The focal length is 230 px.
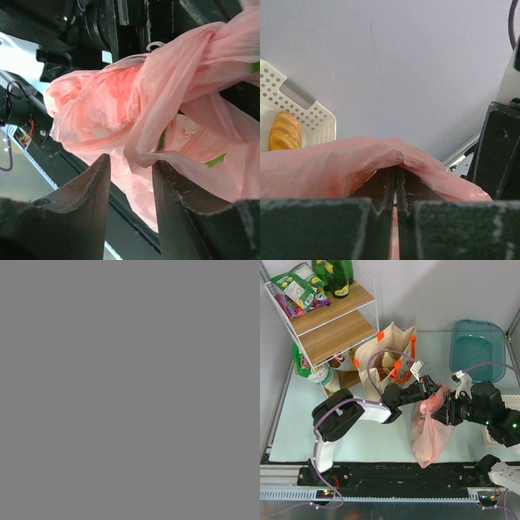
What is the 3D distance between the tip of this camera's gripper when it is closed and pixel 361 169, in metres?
0.044

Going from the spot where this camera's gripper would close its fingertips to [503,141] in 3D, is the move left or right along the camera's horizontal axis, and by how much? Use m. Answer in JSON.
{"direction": "right", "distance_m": 0.064}

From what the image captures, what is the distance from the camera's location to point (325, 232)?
3.2cm

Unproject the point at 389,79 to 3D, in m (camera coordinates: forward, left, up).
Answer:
(0.593, 0.000, 0.127)

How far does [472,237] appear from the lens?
3.1 centimetres

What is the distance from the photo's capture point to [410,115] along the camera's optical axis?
2.162ft

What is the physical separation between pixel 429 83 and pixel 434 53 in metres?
0.078

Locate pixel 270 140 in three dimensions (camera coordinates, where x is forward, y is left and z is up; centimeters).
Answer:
(45.8, 23.2, -2.0)

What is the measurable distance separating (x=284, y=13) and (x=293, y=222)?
544 mm

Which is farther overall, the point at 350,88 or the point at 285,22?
the point at 350,88

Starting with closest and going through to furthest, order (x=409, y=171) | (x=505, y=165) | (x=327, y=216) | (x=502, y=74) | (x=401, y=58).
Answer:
(x=327, y=216) → (x=409, y=171) → (x=505, y=165) → (x=401, y=58) → (x=502, y=74)

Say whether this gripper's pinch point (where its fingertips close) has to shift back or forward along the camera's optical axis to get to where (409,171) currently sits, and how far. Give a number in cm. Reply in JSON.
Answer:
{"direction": "back", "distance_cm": 4.3}

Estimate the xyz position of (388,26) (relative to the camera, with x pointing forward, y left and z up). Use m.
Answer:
(0.526, 0.003, 0.235)

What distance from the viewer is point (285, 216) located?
34 mm

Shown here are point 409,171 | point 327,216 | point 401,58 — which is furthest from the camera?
point 401,58

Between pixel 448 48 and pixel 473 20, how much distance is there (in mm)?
85

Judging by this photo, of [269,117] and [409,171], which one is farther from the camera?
[269,117]

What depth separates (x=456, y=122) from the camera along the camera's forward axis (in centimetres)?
70.7

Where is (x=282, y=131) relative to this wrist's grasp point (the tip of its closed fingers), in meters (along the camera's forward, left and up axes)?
(0.325, 0.219, 0.015)

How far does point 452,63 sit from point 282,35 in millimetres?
404

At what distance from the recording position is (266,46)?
49.8 centimetres

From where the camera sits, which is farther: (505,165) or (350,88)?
(350,88)

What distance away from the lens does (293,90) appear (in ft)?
1.797

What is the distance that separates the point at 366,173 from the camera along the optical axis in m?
0.108

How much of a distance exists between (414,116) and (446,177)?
563 millimetres

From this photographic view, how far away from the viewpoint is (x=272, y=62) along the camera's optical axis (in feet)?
1.690

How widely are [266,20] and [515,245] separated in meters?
0.568
